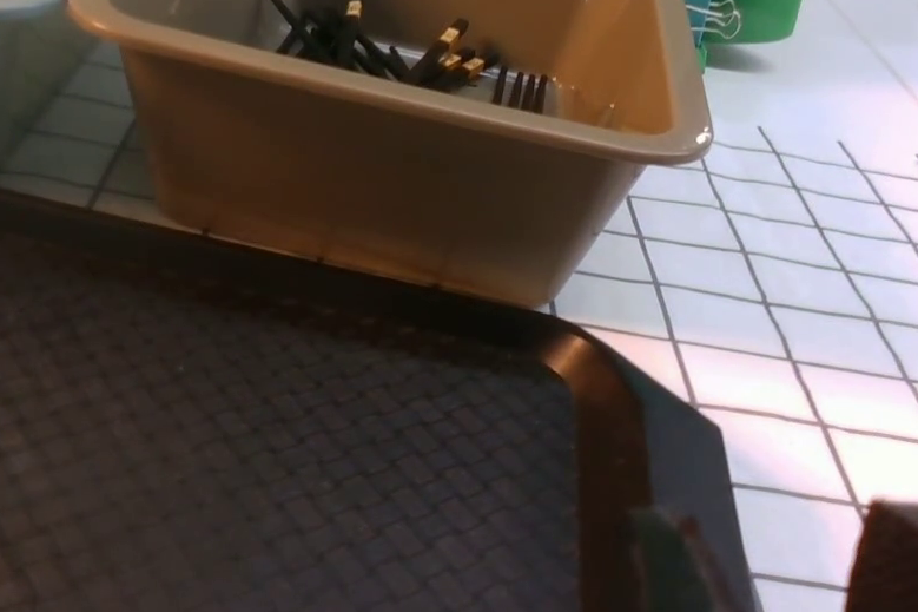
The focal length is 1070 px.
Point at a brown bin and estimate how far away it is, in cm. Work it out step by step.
Position in the image: (341, 166)
Edges: (71, 3), (709, 142)
Size in the image = sqrt((709 - 71)^2 + (142 - 3)^2) = 653 px
Actual size ≈ 22.1 cm
Depth = focal length * actual size / size in the image = 1070 * 22.1 / 653 = 36.2 cm
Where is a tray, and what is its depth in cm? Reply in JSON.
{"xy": [58, 455], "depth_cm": 30.8}
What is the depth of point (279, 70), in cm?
34.8
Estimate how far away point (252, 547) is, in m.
0.291
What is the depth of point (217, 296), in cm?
38.4
